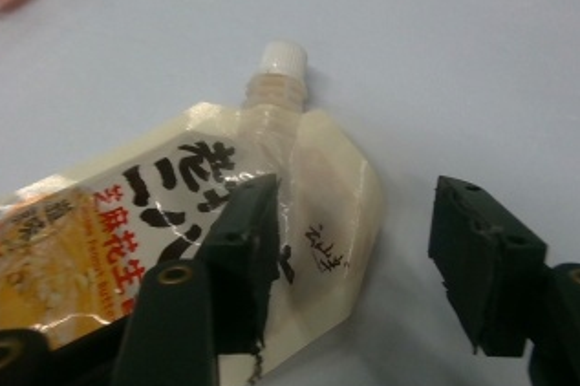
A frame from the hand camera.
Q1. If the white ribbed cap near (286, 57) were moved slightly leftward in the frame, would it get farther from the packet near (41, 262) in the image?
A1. no

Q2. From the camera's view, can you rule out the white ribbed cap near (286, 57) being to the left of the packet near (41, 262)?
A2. yes

